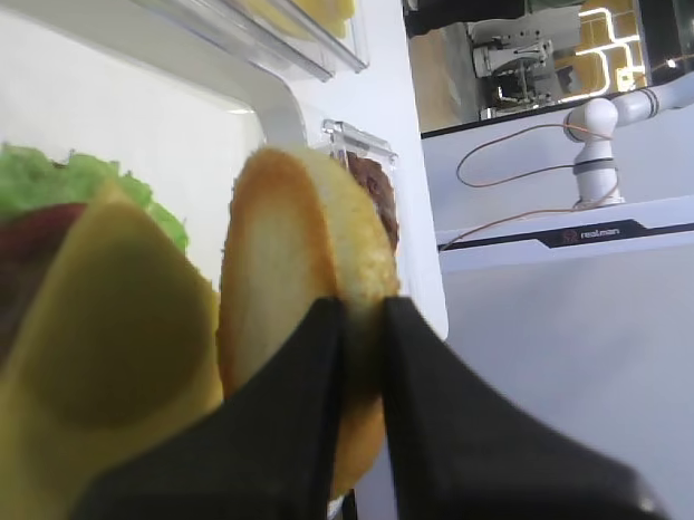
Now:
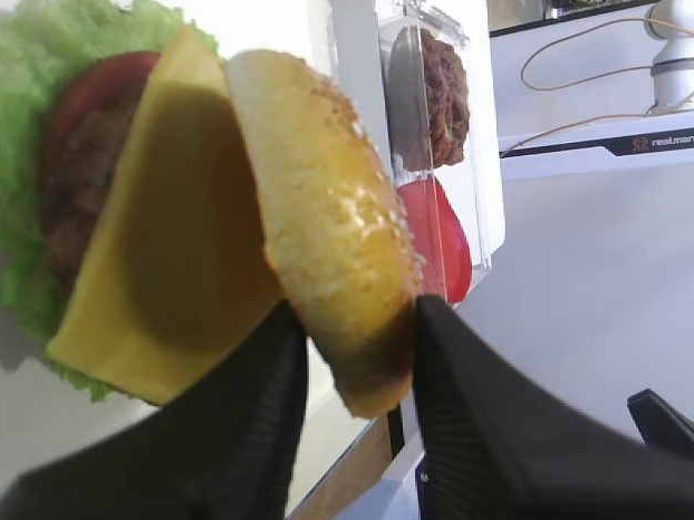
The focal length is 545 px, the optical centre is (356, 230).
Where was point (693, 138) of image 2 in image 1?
[617, 231]
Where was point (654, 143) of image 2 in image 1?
[582, 235]
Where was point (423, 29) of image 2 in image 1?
[350, 152]
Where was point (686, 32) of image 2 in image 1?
[600, 136]
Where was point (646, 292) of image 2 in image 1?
[591, 378]
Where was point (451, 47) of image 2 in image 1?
[379, 165]
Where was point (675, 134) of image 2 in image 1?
[601, 227]
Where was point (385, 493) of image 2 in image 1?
out of view
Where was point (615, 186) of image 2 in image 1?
[552, 275]
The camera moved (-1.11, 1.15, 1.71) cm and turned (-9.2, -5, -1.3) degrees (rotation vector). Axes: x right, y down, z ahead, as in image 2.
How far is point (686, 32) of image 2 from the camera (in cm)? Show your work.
Same point in image 1: (600, 136)
Lens distortion: small
With the camera's turn undone = (600, 136) rotated by (9.2, 5, 1.3) degrees = (675, 43)
Disparity in x = 675 - 686 = -11 px
Pixels from centre = 675 - 356 = 319 px
Depth = (focal length * move right - pixels from centre * move ahead) / disparity = (545 * (-1.11) - 319 * 1.71) / (-11) = (-604.95 - 545.49) / (-11) = -1150.44 / (-11) = 104.6 cm
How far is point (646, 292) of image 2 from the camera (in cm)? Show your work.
Same point in image 1: (591, 378)
Lens distortion: small
With the camera's turn undone = (591, 378) rotated by (9.2, 5, 1.3) degrees = (639, 297)
Disparity in x = 639 - 646 = -7 px, too small to triangulate
Estimated depth ~ 151.0 cm
